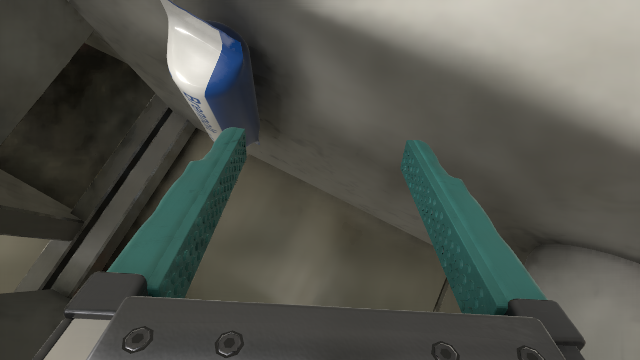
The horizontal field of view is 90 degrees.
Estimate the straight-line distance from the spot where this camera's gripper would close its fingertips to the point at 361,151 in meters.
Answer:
0.139

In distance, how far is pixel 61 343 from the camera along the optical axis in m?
0.061

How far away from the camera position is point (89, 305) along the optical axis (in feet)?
0.220

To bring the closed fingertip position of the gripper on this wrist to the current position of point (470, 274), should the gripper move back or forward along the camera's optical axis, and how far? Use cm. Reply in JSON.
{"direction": "back", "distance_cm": 7.5}

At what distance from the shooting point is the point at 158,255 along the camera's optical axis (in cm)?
8.4

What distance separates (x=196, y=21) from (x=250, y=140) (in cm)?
14.7

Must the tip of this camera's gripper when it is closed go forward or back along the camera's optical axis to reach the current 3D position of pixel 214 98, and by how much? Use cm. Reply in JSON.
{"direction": "forward", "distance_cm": 4.2}

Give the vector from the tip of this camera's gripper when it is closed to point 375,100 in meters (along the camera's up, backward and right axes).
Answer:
(0.036, -0.044, 0.034)

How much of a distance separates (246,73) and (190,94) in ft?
0.125

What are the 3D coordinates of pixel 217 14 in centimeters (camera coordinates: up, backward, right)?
(10.7, -20.9, -6.6)

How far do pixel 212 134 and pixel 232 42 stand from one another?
121 millimetres

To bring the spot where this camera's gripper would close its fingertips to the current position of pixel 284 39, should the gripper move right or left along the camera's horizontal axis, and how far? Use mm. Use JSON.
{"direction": "left", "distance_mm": 24}

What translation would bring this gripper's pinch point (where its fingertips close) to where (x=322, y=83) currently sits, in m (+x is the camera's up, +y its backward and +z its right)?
(0.051, -0.056, -0.001)

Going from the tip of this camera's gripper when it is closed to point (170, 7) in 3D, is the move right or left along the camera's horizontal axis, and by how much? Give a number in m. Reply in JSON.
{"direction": "left", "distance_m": 0.087}

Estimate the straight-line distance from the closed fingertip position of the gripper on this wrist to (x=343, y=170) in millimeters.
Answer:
216

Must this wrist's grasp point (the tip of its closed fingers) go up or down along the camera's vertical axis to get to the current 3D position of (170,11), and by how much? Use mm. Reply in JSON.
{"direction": "up", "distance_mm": 81}

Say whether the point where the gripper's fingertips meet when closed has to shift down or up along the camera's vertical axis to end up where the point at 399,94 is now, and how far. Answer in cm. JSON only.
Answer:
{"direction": "up", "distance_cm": 3.5}

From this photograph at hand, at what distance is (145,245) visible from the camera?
8.6cm

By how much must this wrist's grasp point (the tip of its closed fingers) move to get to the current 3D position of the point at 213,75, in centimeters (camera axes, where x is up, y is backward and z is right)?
(4.8, -3.0, -6.8)

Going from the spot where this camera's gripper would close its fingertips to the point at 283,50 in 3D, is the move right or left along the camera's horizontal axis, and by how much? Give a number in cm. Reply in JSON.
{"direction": "left", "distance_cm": 2.6}
